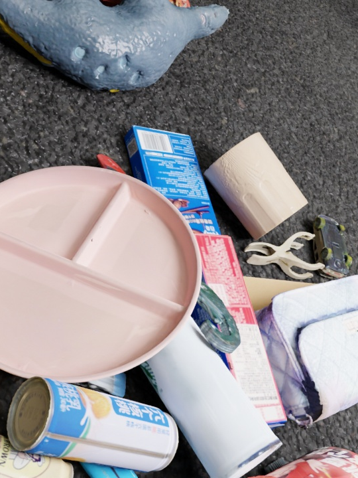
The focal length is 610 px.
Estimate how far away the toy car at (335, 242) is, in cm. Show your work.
Opposite edges: (323, 215), (338, 278)
Actual span: about 8.6 cm
Span in the image = sqrt((338 - 323)^2 + (278 - 215)^2) = 65 px
Depth = focal length * actual span / span in the image = 610 * 8.6 / 65 = 80.7 cm
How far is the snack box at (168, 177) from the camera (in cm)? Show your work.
Opposite edges: (132, 126), (219, 234)
Actual span: about 16.3 cm
Span in the image = sqrt((219 - 132)^2 + (234 - 126)^2) = 139 px
Depth = focal length * actual span / span in the image = 610 * 16.3 / 139 = 71.5 cm
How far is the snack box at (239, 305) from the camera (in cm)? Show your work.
Opposite edges: (210, 234), (269, 425)
Actual span: about 20.5 cm
Span in the image = sqrt((269 - 210)^2 + (425 - 234)^2) = 200 px
Depth = focal length * actual span / span in the image = 610 * 20.5 / 200 = 62.5 cm
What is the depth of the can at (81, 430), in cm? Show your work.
Opposite edges: (9, 410), (178, 440)
Actual span: about 13.4 cm
Span in the image = sqrt((178 - 9)^2 + (440 - 410)^2) = 172 px
Depth = focal length * actual span / span in the image = 610 * 13.4 / 172 = 47.5 cm
